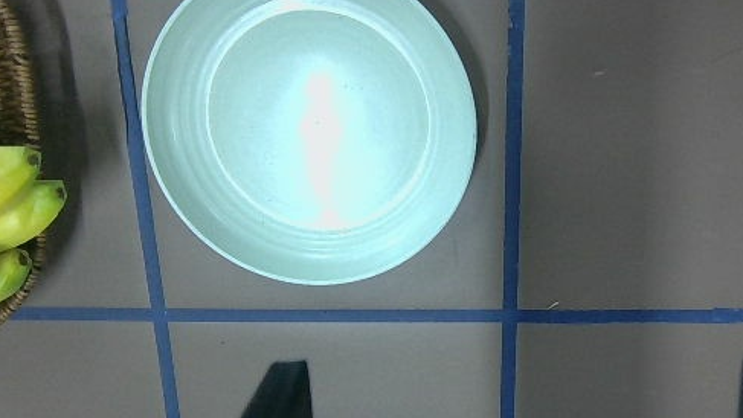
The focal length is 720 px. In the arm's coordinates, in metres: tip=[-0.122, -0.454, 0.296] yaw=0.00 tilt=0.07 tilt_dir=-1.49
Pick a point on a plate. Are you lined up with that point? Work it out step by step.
Plate: pixel (310, 124)
Going straight down, the gripper lands at: (498, 129)
Offset right in the picture: about -0.116 m
Offset up in the picture: about 0.006 m
Picture right, in the arm's axes = (cos(yaw), sin(yaw)) = (cos(0.00), sin(0.00)) = (1.000, 0.000)
Picture up, in the arm's axes = (-sin(yaw), cos(yaw)) = (0.000, 1.000)
Move = offset right * picture right + offset up * picture up = -0.116 * (1.000, 0.000) + 0.006 * (0.000, 1.000) = (-0.116, 0.006) m
Goal = tip + move = (-0.122, -0.454) + (-0.116, 0.006) = (-0.238, -0.448) m
Length of the move = sqrt((-0.116)^2 + 0.006^2) = 0.116 m
Lined up (within 0.02 m)? 0.116 >= 0.02, so no
